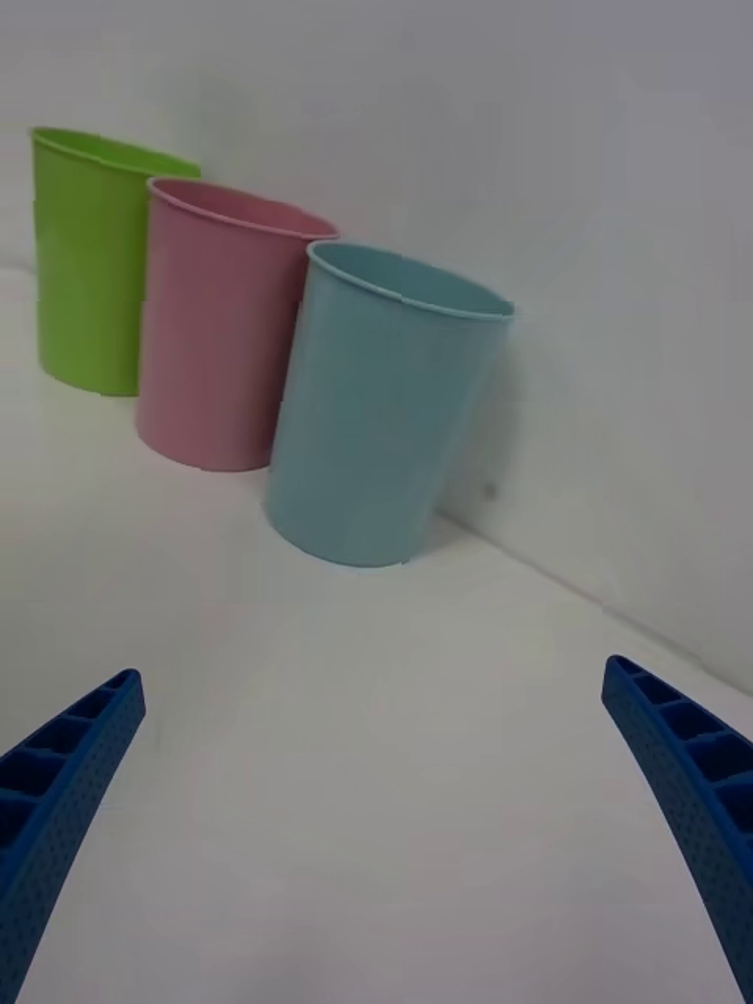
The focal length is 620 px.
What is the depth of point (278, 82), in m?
0.582
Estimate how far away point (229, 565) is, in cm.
46.7
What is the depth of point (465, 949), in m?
0.285
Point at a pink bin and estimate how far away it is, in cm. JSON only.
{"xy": [218, 328], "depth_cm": 49.8}
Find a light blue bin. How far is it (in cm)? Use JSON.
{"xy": [386, 416], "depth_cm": 43.6}
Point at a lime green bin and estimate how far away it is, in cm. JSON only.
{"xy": [90, 265], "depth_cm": 57.7}
